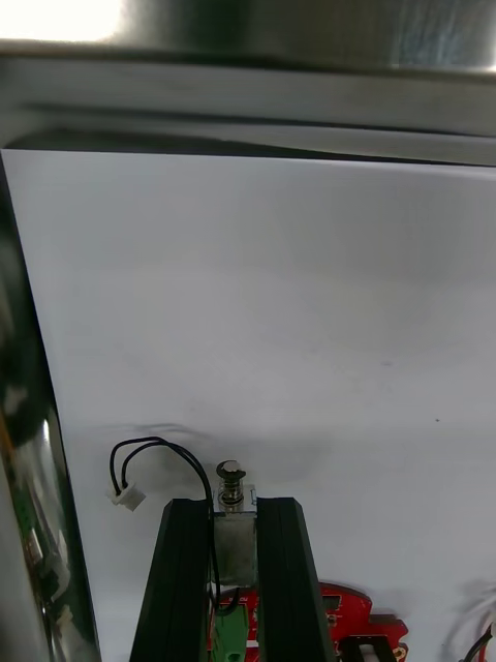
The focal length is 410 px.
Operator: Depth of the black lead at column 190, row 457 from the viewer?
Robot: 10.5 cm.
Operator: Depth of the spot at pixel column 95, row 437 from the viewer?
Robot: 10.0 cm.
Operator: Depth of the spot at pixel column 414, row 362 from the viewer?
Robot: 9.8 cm.
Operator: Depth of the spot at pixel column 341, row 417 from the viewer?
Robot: 10.4 cm.
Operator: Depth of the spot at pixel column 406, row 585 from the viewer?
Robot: 13.6 cm.
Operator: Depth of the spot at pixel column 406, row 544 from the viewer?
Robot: 12.7 cm.
